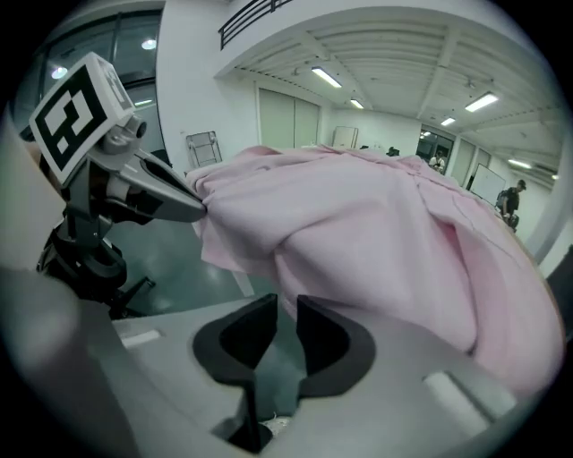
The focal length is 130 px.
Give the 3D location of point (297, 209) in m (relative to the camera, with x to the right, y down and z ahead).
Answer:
(0.008, -0.016, 0.114)

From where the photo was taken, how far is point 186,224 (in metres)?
1.47

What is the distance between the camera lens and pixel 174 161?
6.771 ft

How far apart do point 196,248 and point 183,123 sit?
2667 mm

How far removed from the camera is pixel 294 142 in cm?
453.6

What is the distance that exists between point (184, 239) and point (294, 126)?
4993 mm

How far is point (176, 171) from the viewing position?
7.152 ft

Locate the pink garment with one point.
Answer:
[377, 242]

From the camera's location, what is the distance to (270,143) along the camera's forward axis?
383.8 cm

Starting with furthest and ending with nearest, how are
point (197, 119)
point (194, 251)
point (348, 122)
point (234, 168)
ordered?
point (348, 122)
point (197, 119)
point (194, 251)
point (234, 168)

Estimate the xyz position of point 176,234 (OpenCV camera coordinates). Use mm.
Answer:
(-1284, 69, 1302)

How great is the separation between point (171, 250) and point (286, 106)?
5.04 m

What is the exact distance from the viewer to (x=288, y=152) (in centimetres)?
43.3

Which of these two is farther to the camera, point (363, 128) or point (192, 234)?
point (363, 128)

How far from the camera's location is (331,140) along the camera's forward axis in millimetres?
5834

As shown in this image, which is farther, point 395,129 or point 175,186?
point 395,129

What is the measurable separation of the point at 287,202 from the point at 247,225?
43mm

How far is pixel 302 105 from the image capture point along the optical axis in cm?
395.7
